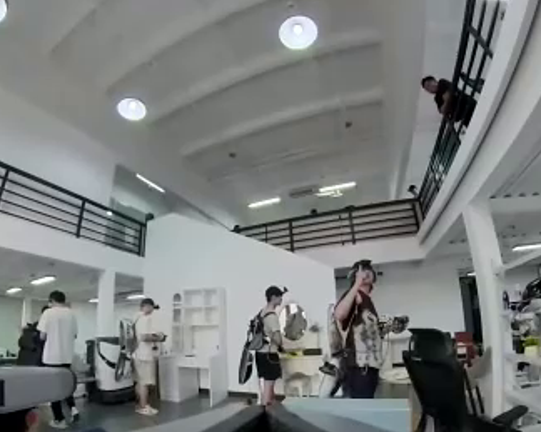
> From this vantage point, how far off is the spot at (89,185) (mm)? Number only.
4624
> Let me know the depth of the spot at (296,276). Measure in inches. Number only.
149
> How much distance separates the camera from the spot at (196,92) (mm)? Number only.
5546
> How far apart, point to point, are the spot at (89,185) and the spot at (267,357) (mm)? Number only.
4788
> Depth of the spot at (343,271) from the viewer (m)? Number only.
5.23
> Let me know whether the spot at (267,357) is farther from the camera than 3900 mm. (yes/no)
No
